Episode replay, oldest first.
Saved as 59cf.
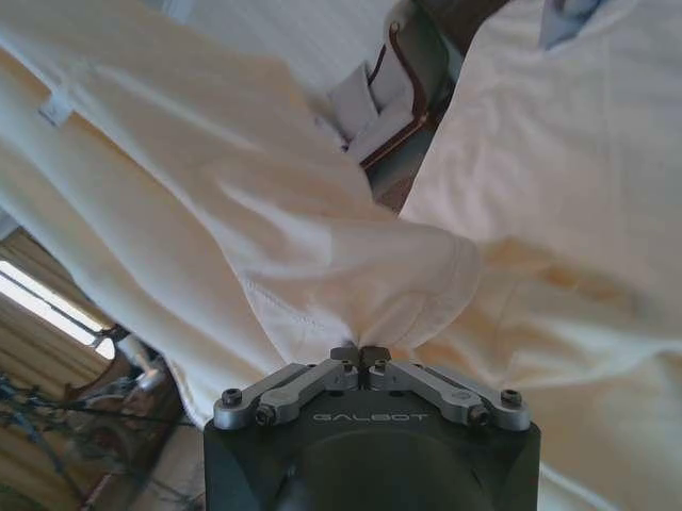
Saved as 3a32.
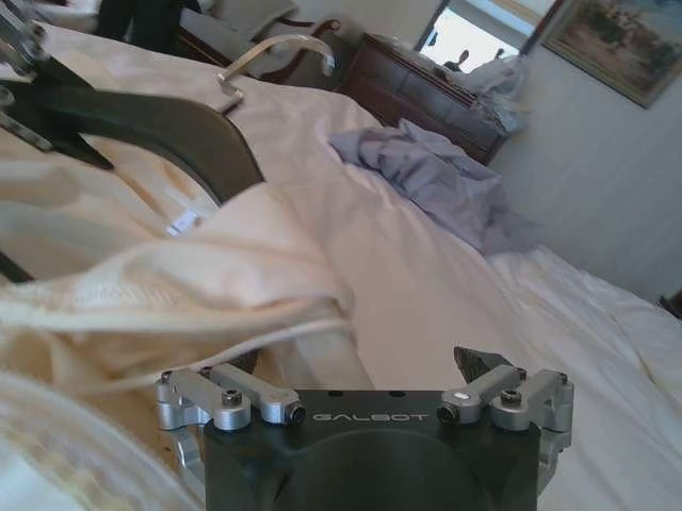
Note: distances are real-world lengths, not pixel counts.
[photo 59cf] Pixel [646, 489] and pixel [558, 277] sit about 19 centimetres from each other.
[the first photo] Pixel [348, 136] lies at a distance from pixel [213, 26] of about 158 centimetres.
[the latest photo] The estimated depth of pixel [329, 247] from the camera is 48 centimetres.
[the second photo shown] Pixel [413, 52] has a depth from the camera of 282 centimetres.
